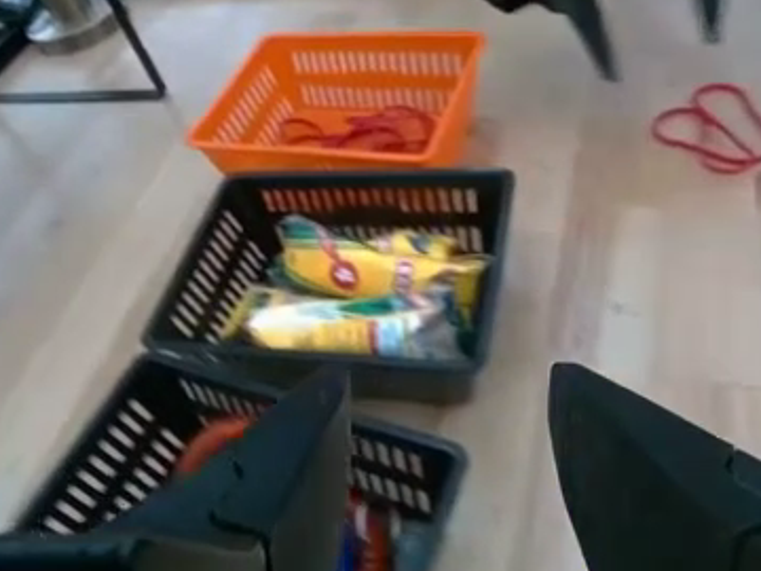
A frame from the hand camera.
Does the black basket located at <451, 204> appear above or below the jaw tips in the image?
above
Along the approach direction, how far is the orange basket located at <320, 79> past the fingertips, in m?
0.377 m
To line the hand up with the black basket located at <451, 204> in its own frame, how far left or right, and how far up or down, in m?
right: 0.022 m, down: 0.031 m
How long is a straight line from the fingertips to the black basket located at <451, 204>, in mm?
236 mm
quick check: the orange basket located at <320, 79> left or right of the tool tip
left
